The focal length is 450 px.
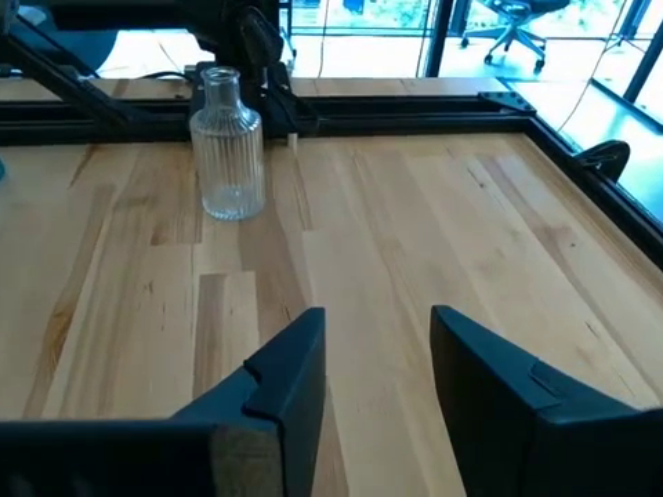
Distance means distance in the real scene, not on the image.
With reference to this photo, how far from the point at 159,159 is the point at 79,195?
0.300 ft

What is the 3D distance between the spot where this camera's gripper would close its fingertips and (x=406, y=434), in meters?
0.195

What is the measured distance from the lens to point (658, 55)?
2.742 m

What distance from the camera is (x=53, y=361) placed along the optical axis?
298mm

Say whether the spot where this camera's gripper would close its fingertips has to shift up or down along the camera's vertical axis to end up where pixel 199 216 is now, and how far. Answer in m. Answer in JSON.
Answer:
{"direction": "up", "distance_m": 0.049}

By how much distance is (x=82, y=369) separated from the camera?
29.5 centimetres

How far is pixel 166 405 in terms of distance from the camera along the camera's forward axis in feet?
0.920

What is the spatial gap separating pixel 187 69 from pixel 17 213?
1.083ft

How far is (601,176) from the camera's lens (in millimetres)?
491

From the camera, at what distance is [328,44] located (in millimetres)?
3240

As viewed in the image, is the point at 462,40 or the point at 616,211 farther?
the point at 462,40

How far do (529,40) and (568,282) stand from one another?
3.552 m

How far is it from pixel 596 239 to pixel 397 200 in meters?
0.197

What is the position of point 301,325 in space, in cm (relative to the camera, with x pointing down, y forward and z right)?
(1.6, 9.2, -0.6)

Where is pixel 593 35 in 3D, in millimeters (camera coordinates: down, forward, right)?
(-1676, 3473, 2055)

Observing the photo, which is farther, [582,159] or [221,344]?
[582,159]

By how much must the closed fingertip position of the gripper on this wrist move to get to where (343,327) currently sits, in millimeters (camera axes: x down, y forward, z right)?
(40, 226, -3)

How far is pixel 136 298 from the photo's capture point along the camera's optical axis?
1.126ft

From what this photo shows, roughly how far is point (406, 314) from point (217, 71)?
24.6 centimetres

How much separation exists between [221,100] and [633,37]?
4232 mm

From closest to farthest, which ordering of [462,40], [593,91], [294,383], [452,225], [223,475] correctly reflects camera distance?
[223,475] → [294,383] → [452,225] → [593,91] → [462,40]

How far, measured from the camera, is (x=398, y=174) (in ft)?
1.629

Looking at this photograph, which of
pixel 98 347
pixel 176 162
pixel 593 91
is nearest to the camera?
pixel 98 347

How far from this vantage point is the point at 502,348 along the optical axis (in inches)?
3.13

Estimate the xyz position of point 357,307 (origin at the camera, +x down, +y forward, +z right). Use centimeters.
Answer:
(4.6, 35.1, 2.0)

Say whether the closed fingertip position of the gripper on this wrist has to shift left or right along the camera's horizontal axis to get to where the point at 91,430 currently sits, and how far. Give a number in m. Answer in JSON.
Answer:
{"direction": "left", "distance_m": 0.031}

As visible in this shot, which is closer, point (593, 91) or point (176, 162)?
point (176, 162)
